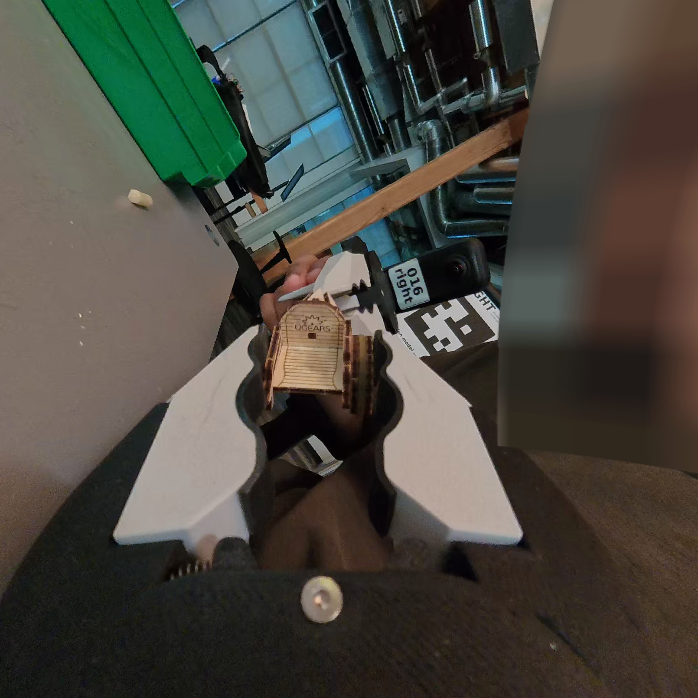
Input: Distance of the green bin seen at (127, 58) from the lens? Tell me briefly.
Output: 34.0 centimetres from the camera.
Input: Is distance camera to the spoked wheel seen at (359, 366) smaller than 30 centimetres? Return a boolean.
Output: true
Input: Report the depth value at the spot at (210, 505). Tell me briefly.
Output: It's roughly 6.4 centimetres from the lens.
Input: Which is closer: the small wooden sidecar model seen at (307, 357), the spot at (408, 487)? Tell me briefly.
Output: Should be the spot at (408, 487).
Input: For this image, is the camera closer to the spot at (137, 292) or not, when compared with the spot at (34, 365)? Return a boolean.
Output: false
